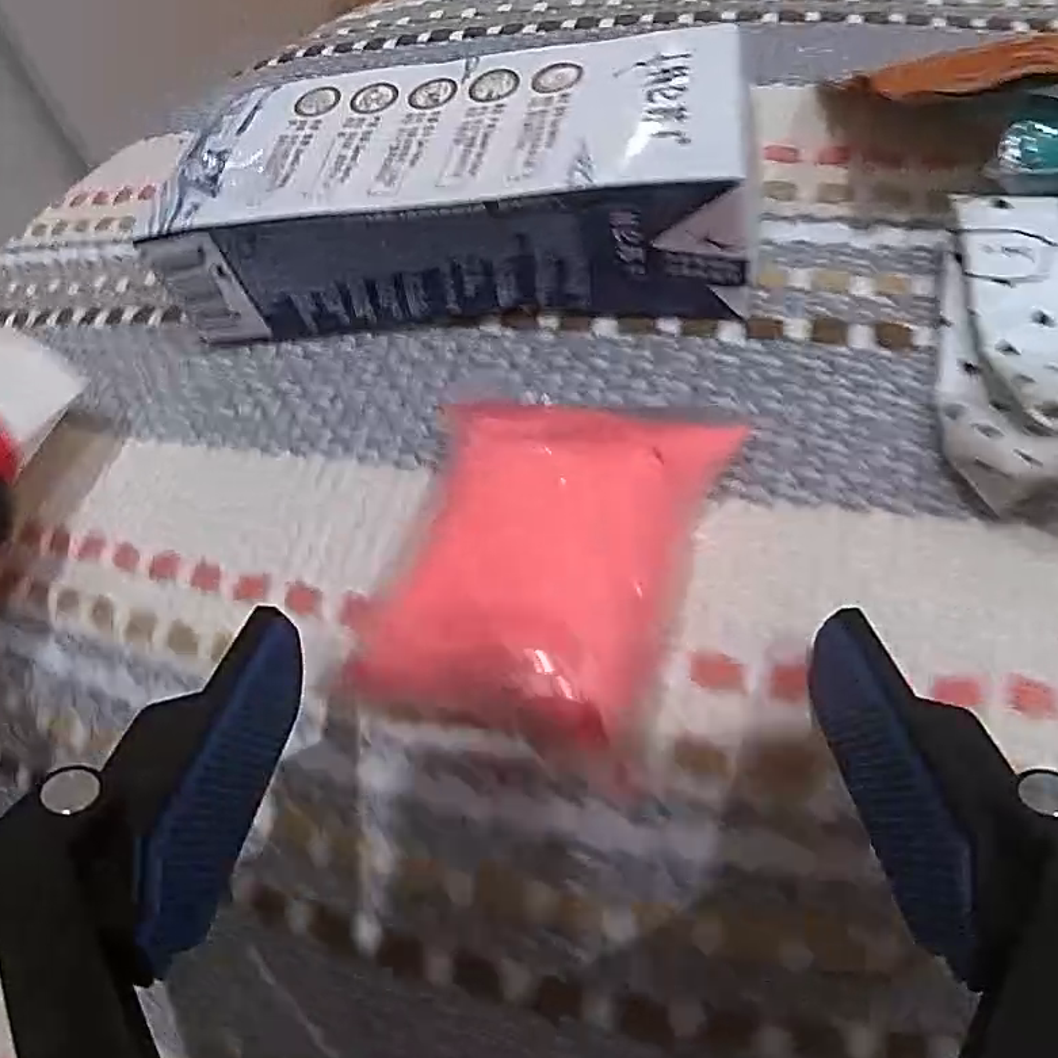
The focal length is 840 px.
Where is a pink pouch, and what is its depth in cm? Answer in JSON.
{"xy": [533, 603], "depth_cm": 11.4}
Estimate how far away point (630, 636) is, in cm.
11.2
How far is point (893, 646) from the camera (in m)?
0.119
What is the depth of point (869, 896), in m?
0.099
